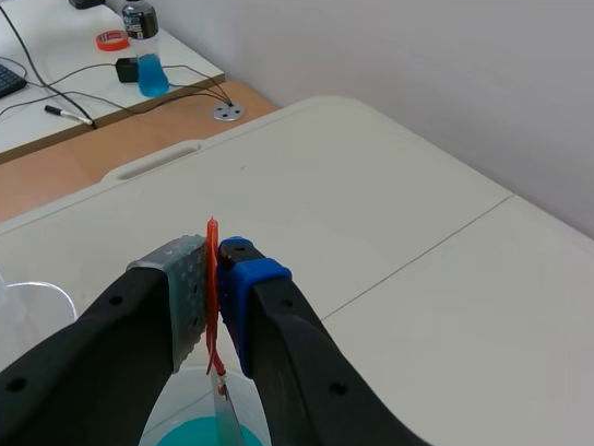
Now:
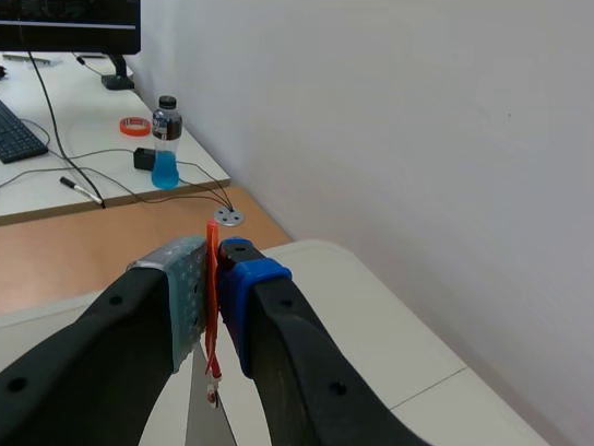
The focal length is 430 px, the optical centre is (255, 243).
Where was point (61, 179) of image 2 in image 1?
[46, 108]
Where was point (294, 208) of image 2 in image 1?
[296, 85]
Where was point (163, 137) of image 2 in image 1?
[139, 35]
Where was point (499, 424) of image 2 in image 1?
[559, 247]
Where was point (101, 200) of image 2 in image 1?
[91, 121]
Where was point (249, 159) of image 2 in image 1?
[239, 43]
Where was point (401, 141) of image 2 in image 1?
out of view
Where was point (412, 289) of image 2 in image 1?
[440, 138]
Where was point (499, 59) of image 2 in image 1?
out of view
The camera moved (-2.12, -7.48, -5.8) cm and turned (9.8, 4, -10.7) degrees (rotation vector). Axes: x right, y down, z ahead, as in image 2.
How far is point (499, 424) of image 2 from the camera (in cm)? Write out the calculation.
Same point in image 1: (559, 247)
Lens distortion: too large to triangulate
Estimated depth ≈ 45.5 cm
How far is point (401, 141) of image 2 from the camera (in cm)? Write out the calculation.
Same point in image 1: out of view, so can't triangulate
Estimated depth ≈ 68.7 cm
